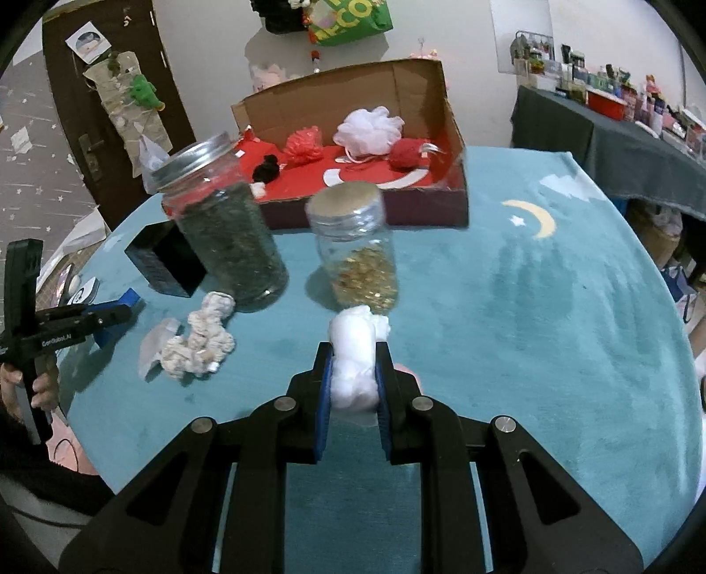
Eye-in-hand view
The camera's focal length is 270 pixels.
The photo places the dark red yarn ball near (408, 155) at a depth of 29.3 centimetres.
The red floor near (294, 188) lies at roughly 33.5 centimetres from the camera.
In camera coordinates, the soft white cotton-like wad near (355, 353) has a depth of 10.6 centimetres.
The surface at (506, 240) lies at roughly 20.0 centimetres from the camera.
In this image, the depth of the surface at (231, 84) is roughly 110.0 centimetres.
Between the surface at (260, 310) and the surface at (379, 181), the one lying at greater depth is the surface at (379, 181).
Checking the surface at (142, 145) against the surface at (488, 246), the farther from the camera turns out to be the surface at (142, 145).
